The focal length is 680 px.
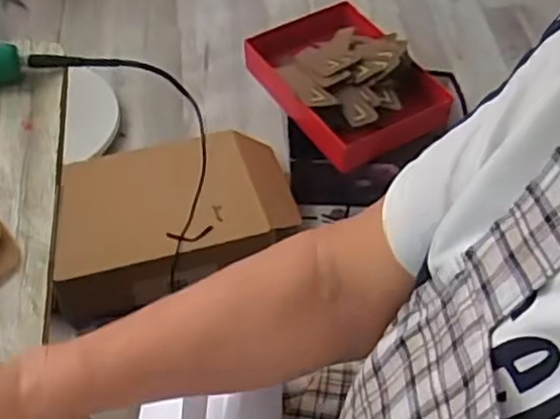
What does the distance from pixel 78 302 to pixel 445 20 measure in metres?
1.19

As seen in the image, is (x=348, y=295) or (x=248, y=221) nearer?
(x=348, y=295)

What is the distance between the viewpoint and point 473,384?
273 millimetres

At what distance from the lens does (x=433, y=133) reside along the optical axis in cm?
119.3

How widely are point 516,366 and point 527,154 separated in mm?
85

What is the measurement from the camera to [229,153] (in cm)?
126.7

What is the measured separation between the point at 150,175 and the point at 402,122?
468 mm

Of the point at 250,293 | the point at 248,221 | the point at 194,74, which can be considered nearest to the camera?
the point at 250,293

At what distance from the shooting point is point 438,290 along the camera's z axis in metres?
0.32

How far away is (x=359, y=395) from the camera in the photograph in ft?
1.16

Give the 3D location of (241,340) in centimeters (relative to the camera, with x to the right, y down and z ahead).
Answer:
(-2.3, 8.0, 40.8)

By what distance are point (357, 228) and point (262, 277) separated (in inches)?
2.52

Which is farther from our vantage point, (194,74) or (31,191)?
(194,74)

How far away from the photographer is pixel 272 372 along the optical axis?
42.0 cm

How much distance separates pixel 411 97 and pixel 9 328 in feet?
2.98

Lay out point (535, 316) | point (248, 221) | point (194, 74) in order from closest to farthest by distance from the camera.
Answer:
point (535, 316), point (248, 221), point (194, 74)

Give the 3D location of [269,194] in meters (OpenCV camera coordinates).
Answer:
(-0.019, -0.026, 1.252)

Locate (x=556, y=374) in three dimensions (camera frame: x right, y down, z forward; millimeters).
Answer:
(105, 62, 255)

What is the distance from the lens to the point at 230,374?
1.359ft

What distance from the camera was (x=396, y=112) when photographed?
1.20m

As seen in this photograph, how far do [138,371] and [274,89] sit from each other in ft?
3.16

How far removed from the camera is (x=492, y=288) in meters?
0.28

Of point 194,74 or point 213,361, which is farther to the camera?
point 194,74
